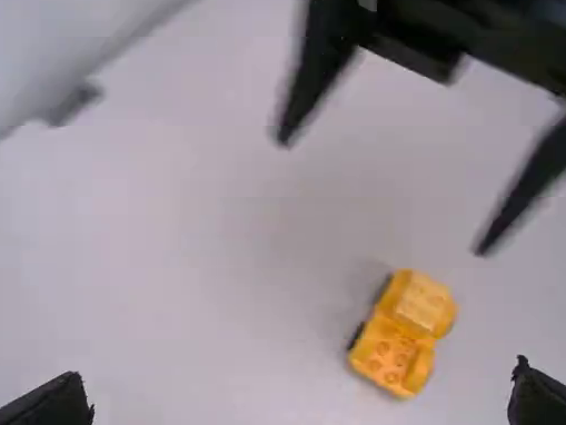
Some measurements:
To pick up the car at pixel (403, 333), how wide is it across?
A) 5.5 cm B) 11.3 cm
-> A
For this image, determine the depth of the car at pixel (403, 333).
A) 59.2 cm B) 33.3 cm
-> B
